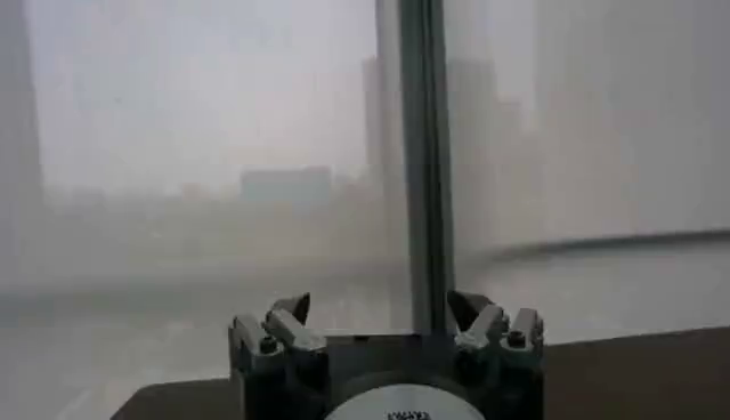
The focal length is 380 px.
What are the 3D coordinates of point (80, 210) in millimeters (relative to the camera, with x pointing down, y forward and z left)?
(0, 730, 552)

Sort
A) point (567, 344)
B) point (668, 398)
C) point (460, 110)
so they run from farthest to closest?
point (460, 110) → point (567, 344) → point (668, 398)

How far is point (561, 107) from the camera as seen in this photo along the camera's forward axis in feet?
2.70

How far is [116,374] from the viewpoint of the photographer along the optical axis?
745 mm

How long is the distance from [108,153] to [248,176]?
0.885 feet

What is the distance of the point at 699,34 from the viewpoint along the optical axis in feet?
2.76

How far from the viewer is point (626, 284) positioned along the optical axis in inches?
33.15

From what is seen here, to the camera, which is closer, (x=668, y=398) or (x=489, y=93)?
(x=668, y=398)

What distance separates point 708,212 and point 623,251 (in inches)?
8.52

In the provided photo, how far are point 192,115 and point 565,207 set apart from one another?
32.03 inches

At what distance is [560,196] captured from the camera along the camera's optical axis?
0.83 m

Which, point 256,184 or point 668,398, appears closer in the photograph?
point 668,398

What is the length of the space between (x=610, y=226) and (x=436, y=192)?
1.328 ft

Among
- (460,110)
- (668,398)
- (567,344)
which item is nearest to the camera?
(668,398)

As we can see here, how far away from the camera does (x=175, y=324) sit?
755 millimetres

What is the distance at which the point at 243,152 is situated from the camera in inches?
29.93

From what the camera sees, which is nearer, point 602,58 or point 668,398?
point 668,398

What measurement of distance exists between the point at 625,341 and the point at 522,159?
396mm

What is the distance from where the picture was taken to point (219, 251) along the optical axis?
2.498 feet

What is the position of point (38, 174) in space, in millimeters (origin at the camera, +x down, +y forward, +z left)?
(-70, 719, 625)

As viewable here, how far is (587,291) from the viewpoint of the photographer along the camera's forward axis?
0.84m

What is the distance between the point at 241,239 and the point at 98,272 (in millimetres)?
282

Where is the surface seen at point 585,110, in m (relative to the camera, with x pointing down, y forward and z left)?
(-0.222, 0.828, -0.494)
